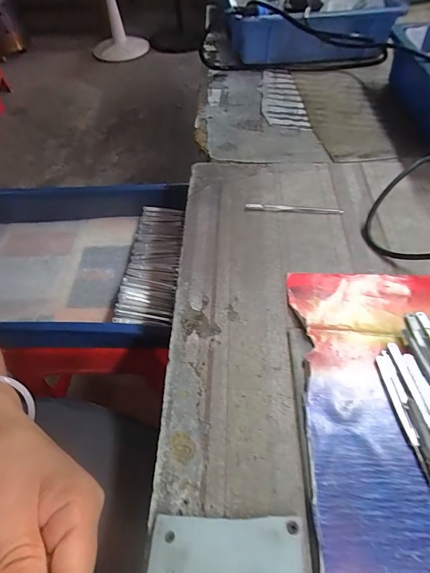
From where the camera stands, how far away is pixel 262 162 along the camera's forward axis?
448 mm

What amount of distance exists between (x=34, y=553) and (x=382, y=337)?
11.13 inches

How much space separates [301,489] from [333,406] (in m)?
0.065

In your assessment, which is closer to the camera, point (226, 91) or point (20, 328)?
point (20, 328)

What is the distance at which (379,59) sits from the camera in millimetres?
561

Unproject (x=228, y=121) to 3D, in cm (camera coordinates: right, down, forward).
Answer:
(2.0, -24.2, 50.9)

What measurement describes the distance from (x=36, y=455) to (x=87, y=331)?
24.7 centimetres

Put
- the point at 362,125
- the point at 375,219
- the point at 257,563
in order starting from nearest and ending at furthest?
the point at 257,563, the point at 375,219, the point at 362,125

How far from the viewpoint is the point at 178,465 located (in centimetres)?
25.1

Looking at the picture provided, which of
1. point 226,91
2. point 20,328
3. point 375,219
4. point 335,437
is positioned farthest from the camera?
point 226,91

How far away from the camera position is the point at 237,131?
1.624ft

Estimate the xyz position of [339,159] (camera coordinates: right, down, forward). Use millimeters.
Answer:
(162, -165, 453)

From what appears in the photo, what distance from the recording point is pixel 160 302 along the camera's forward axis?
462 millimetres

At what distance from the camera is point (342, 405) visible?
27.0cm

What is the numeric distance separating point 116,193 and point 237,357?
0.418 metres

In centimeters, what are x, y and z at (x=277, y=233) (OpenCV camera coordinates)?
(6.8, -5.7, 37.7)

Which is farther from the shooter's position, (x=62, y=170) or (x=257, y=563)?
(x=62, y=170)

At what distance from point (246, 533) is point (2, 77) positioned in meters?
2.245

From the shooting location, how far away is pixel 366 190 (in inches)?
16.31

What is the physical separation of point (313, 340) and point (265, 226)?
0.476 ft

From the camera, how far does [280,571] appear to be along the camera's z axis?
209 millimetres

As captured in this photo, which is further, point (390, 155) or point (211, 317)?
point (390, 155)

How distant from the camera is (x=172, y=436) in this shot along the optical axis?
0.860 ft
